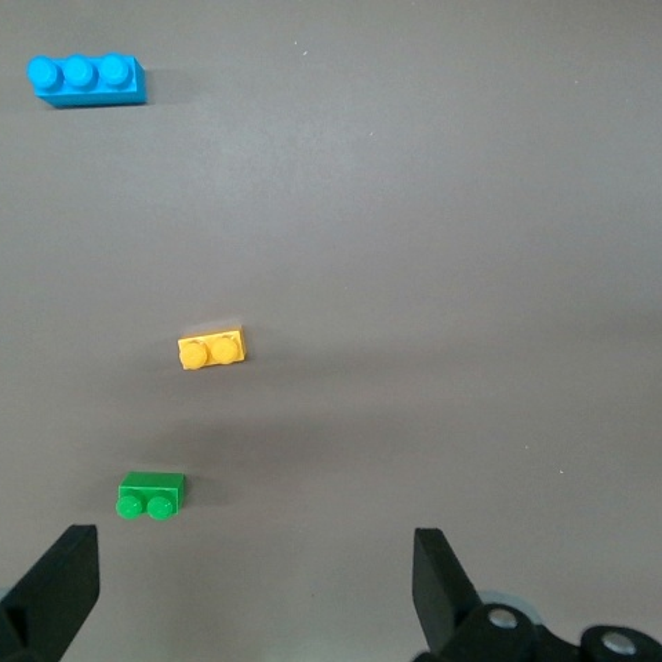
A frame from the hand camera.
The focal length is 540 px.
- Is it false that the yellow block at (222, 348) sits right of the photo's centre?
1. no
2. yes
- 2.
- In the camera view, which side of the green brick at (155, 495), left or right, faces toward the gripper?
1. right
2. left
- 1.
